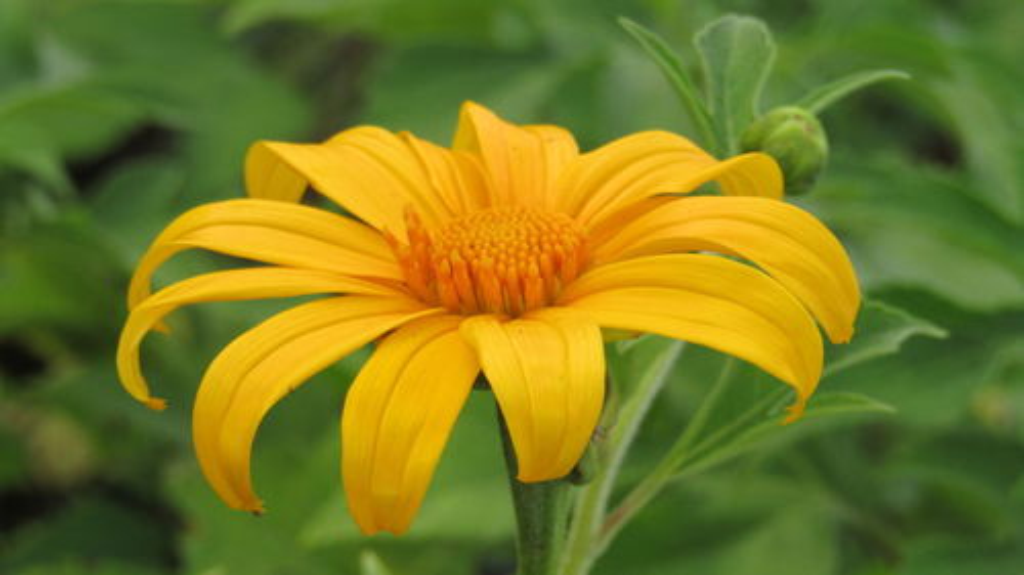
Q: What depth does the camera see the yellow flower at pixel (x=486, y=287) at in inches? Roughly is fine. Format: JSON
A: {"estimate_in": 13}
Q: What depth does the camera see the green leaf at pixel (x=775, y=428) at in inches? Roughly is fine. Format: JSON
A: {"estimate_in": 14}
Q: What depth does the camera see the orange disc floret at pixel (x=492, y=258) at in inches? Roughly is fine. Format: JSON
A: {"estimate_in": 13}
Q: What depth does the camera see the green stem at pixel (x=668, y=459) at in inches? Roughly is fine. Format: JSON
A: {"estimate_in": 14}
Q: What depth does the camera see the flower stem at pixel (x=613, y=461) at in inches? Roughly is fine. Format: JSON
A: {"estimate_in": 13}
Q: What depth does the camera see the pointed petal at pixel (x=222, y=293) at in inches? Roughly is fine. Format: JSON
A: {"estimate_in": 12}
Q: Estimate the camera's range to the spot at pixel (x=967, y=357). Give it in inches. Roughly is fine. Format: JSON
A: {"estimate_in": 18}
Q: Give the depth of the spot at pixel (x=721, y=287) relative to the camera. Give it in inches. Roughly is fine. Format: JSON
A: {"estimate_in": 12}
